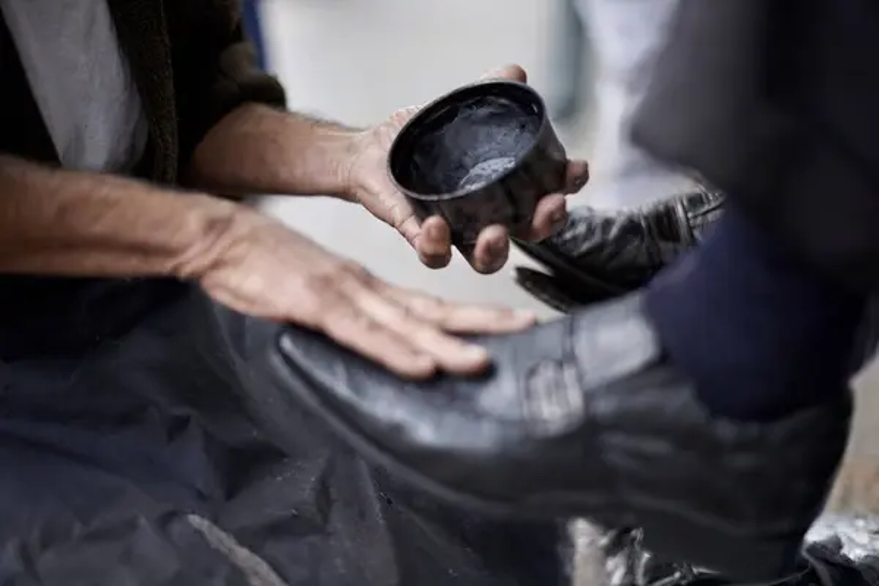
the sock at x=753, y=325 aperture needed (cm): 10.1
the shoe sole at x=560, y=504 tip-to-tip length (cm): 28.0
